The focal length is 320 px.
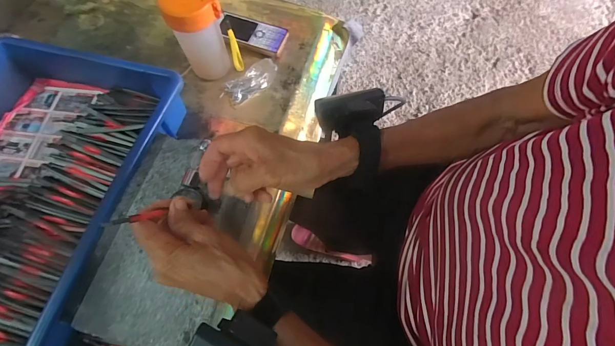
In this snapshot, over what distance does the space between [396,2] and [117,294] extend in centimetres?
143.1

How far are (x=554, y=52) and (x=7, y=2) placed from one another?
159.8cm

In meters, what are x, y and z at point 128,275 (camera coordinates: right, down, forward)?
(-0.186, 0.107, 0.330)

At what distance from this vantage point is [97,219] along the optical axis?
36.4 centimetres

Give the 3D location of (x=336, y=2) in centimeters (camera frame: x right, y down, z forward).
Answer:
(12.4, -71.8, 133.5)

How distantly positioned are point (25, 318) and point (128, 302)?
0.420 feet

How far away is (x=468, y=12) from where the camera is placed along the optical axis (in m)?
1.303

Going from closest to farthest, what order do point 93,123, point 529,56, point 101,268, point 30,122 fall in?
point 101,268, point 93,123, point 30,122, point 529,56

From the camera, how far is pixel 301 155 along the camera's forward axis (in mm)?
273

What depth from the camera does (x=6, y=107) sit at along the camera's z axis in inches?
18.37

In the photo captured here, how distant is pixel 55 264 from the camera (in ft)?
1.182

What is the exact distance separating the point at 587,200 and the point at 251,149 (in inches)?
9.32

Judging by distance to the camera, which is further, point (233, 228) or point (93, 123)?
point (93, 123)

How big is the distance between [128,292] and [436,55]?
4.147 feet

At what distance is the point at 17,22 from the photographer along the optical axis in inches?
21.71

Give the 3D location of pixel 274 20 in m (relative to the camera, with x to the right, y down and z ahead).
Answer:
(-0.058, -0.270, 0.561)

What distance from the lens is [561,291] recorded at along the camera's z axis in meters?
0.185

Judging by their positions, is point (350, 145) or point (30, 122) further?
point (30, 122)

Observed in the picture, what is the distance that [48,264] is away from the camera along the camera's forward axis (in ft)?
1.178

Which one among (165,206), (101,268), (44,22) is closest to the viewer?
(165,206)

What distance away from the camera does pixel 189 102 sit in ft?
1.593

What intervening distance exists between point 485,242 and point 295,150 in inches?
6.65
